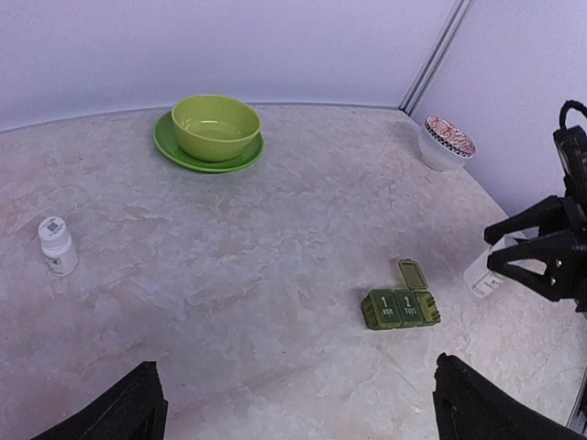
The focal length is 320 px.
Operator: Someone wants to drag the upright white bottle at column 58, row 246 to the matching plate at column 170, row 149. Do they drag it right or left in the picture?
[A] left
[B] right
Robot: [B]
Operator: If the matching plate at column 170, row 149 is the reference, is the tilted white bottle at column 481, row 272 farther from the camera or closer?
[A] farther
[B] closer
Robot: [B]
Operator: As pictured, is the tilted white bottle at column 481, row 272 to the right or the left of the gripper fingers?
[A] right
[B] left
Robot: [A]
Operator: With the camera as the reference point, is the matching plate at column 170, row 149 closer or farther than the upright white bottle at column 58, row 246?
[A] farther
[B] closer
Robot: [A]
